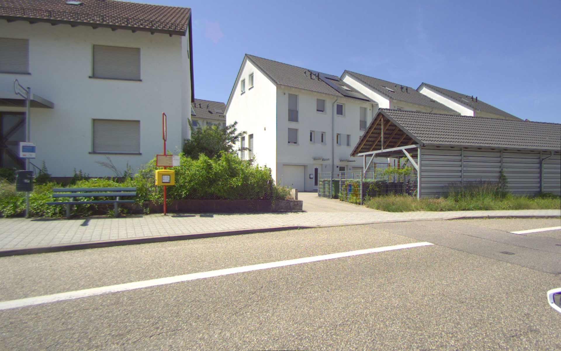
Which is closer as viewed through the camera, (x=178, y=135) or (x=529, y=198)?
(x=178, y=135)

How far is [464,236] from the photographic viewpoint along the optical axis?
727cm

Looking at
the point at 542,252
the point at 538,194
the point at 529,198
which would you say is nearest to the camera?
the point at 542,252

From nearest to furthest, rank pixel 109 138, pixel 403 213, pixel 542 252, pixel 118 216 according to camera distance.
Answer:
pixel 542 252, pixel 118 216, pixel 403 213, pixel 109 138

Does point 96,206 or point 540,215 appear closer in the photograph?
point 96,206

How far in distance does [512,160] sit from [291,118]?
14.9 metres

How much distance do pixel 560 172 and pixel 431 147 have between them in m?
8.82

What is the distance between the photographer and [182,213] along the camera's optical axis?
9.04 meters

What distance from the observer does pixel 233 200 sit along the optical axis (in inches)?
377

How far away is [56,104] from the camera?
10.8m

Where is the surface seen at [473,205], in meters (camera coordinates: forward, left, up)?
(12.36, -8.21, -1.15)

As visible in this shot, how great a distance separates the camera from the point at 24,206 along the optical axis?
7.54 m

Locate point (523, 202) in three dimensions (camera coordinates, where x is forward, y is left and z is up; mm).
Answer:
(13095, -10967, -1086)

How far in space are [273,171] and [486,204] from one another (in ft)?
46.8

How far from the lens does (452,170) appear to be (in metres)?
13.6

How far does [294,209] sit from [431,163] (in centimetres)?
736

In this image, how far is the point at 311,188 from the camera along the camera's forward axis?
2466 centimetres

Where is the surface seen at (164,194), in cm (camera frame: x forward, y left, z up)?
(877, 361, -51)

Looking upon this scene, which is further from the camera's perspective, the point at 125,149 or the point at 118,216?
the point at 125,149

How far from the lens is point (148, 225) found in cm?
690

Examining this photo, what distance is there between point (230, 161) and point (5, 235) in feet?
19.2

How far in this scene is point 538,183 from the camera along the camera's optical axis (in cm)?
1520

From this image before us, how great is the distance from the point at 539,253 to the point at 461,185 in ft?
26.5
